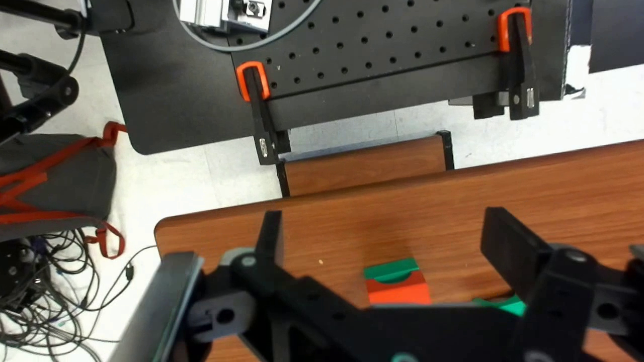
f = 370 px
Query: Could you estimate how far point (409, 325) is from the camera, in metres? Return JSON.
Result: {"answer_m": 0.088}
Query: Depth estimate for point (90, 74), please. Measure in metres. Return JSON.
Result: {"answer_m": 1.169}
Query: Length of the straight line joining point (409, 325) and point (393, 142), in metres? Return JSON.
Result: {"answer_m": 1.125}
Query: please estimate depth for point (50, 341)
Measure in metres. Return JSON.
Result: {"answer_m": 1.466}
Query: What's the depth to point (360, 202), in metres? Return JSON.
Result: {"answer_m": 0.425}
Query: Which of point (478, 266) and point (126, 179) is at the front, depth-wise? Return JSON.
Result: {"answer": "point (478, 266)"}
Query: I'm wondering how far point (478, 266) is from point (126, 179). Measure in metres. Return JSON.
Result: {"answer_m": 1.227}
